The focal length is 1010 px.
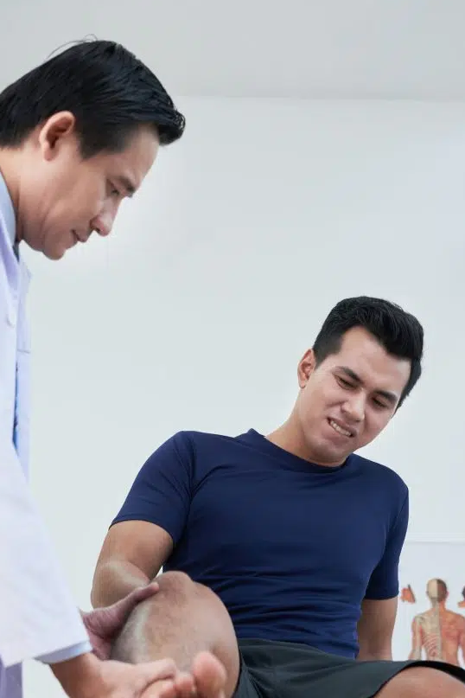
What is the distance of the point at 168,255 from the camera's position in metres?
3.17

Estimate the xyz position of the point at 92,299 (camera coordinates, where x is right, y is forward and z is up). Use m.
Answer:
(-0.43, 3.11, 0.15)

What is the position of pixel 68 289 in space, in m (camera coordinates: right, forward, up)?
(-0.50, 3.12, 0.18)

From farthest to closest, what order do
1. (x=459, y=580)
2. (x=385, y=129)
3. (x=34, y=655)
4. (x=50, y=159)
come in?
(x=385, y=129) > (x=459, y=580) > (x=50, y=159) > (x=34, y=655)

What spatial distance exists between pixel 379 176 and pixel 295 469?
1.86 m

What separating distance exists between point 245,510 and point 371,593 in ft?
0.98

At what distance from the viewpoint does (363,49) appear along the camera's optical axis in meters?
3.19

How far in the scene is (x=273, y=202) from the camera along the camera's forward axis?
3.26 meters

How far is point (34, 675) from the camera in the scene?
2748mm

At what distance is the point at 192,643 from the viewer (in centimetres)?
104

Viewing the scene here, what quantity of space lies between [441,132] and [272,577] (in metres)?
2.26

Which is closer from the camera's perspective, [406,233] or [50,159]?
[50,159]

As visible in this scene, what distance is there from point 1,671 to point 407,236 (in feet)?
8.09

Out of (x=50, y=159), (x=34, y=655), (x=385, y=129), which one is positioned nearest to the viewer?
(x=34, y=655)

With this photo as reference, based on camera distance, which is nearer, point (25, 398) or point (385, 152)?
point (25, 398)

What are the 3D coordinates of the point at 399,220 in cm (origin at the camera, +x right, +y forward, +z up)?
(54, 326, 41)

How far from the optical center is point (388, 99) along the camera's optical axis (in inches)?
134

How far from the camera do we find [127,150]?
3.84 ft

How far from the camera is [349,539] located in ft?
5.10

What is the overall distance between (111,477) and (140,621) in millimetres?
1852

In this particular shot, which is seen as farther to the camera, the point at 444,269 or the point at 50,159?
the point at 444,269

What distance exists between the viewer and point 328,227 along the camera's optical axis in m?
3.23

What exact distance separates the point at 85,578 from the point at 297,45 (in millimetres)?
1735
